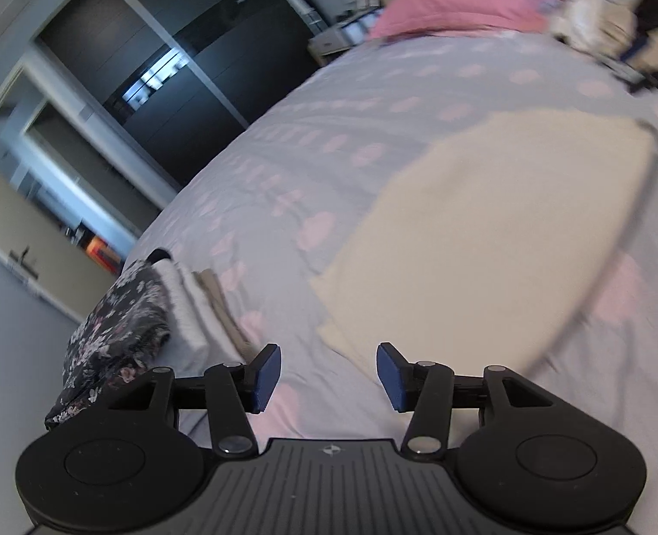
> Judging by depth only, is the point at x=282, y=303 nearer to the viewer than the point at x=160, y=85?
Yes
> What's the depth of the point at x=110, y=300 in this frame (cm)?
43.6
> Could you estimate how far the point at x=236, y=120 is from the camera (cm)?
221.0
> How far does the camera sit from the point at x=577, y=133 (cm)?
31.3
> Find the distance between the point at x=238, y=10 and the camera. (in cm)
178.7
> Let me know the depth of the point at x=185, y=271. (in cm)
53.9
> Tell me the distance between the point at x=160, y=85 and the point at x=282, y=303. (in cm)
231.9
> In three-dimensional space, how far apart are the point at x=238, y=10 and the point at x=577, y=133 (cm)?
250.7
